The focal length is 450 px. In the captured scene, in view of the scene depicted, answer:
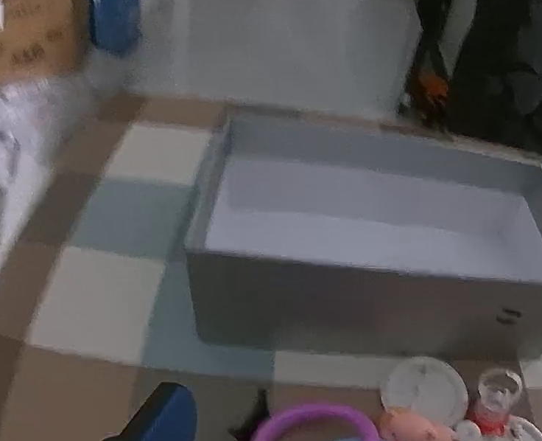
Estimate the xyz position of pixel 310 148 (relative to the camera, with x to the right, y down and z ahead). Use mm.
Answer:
(21, -39, 245)

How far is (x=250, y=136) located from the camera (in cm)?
24.3

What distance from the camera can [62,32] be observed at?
926mm

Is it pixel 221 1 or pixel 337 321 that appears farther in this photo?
pixel 221 1

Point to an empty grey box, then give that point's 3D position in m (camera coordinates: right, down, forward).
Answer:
[387,302], at (0.047, 0.033, 0.178)

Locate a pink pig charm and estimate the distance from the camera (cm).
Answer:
(419, 435), 15.6 cm

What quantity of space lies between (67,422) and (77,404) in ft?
0.03

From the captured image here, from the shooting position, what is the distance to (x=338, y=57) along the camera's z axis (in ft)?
4.75

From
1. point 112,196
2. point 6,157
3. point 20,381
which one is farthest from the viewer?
point 6,157

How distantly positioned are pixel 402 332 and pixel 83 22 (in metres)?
1.13

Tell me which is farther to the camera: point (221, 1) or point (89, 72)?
point (221, 1)

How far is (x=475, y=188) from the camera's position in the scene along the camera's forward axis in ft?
0.81

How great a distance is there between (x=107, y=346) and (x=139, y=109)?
20.8 cm

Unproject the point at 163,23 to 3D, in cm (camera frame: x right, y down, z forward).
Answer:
(-43.0, -72.0, 155.3)

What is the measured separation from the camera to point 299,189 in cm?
26.4

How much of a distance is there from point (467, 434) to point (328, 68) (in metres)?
1.34

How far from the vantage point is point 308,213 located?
0.27m

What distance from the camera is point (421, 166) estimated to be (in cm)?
24.4

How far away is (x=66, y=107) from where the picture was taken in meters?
0.96

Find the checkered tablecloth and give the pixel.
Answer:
[108,321]
